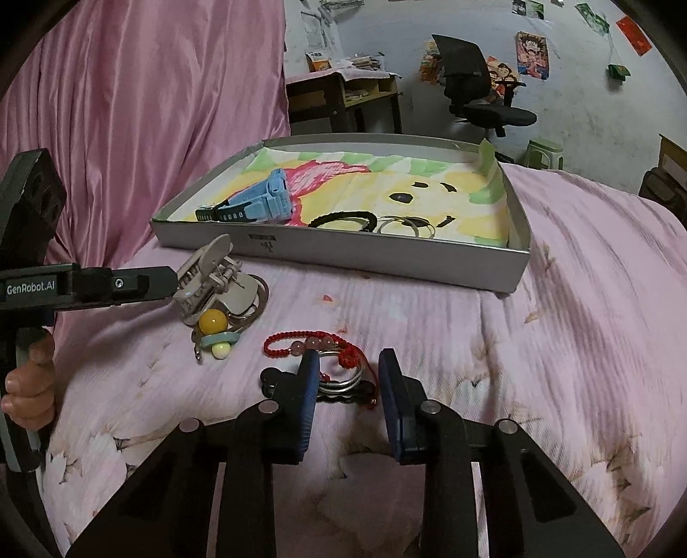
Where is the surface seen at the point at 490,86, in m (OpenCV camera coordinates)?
(0.981, -1.373, 1.186)

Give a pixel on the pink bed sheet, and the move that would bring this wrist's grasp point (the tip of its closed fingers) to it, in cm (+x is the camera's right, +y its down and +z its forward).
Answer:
[430, 309], offset (5.0, -2.4, 2.4)

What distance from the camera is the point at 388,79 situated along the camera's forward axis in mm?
1305

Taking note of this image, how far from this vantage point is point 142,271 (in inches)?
4.78

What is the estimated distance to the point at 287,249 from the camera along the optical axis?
184 mm

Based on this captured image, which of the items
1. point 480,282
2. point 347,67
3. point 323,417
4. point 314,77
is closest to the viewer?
point 323,417

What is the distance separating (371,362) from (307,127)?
1.30 meters

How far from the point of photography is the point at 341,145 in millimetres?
352

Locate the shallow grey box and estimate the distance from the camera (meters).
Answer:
(344,253), 0.171 meters

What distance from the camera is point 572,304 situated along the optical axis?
0.13 metres

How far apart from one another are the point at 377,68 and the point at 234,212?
1.72 meters

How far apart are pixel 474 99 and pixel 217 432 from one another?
187.2 centimetres

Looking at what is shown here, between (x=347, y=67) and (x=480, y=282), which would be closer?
(x=480, y=282)

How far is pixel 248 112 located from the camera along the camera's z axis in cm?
71.1

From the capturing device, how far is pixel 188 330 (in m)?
0.15

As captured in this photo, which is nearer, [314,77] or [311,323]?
[311,323]

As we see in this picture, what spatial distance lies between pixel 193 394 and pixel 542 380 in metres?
0.18

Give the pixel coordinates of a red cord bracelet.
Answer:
[318, 344]

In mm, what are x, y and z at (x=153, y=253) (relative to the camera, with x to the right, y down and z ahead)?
(-219, -40, 241)

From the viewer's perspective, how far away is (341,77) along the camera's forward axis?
70.7 cm
